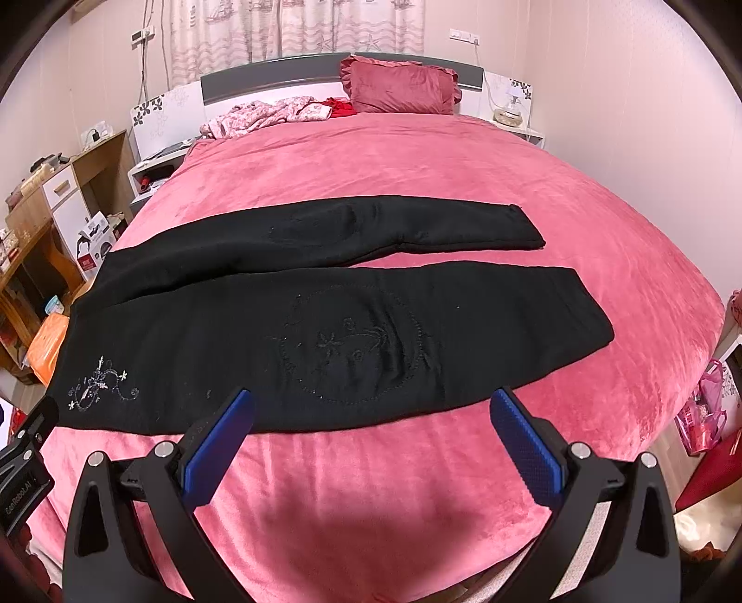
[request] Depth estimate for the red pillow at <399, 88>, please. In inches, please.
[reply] 48.9 in
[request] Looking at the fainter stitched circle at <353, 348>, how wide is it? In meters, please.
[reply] 0.139 m
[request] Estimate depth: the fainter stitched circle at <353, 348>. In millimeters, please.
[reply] 269 mm
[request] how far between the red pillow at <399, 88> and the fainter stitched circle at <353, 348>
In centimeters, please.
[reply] 162.0 cm
